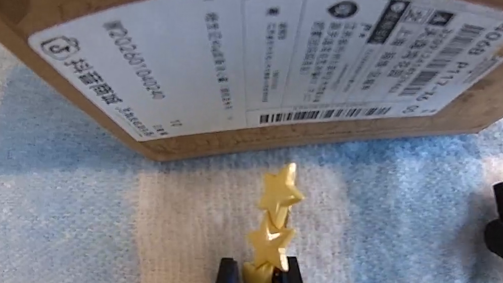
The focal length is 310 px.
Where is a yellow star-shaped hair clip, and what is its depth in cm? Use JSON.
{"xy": [280, 195], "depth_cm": 11.8}
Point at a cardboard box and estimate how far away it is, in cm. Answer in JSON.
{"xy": [221, 3], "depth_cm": 4.6}
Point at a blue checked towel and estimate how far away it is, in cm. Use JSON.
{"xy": [61, 238], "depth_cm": 13.4}
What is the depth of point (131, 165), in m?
0.14
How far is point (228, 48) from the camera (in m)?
0.06
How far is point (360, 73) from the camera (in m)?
0.08
